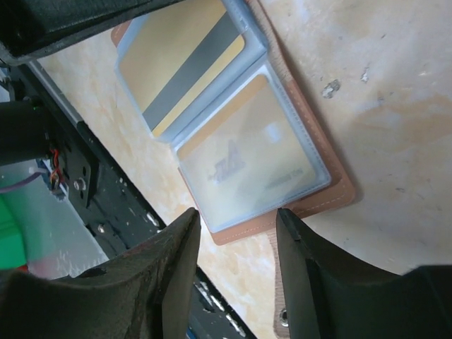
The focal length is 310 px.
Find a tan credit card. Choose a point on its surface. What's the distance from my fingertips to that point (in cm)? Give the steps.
Where the fingertips would meet: at (239, 213), depth ≈ 14.9 cm
Tan credit card: at (248, 169), depth ≈ 16.3 cm
Ahead = object depth − fingertip depth = 16.3 − 14.9 = 1.4 cm
Right of the fingertips ≈ 0.4 cm
Down from the fingertips ≈ -2.1 cm
Straight-line distance = √(ahead² + right² + down²) = √(1.4² + 0.4² + (-2.1)²) = 2.6 cm
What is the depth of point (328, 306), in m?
0.07
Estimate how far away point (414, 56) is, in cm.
10.5
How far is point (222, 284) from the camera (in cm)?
21.9
